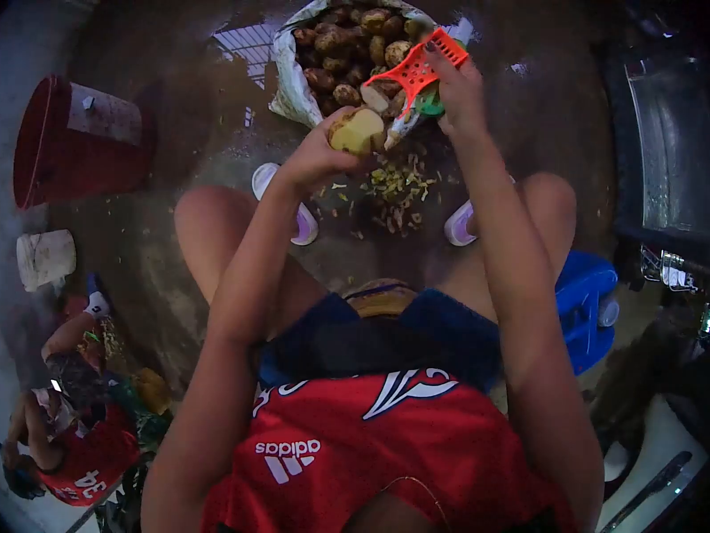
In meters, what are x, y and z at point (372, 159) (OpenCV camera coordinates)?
(0.051, -0.297, 0.726)

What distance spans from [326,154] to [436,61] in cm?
16.5

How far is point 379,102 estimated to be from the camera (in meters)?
0.26

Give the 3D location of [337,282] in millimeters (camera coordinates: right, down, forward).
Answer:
(-51, 47, 826)

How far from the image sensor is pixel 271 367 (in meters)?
0.31

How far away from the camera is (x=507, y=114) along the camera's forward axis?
2.202ft

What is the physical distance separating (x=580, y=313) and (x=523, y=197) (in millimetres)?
387

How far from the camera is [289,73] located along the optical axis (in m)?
0.46

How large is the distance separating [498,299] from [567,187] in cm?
18.2

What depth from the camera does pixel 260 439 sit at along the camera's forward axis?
0.18 m

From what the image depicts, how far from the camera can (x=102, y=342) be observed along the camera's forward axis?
0.95m

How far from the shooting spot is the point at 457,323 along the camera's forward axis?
351 millimetres

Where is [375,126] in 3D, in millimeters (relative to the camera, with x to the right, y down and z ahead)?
(22, -142, 255)

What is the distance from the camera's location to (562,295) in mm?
461

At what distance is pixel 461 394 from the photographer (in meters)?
0.23
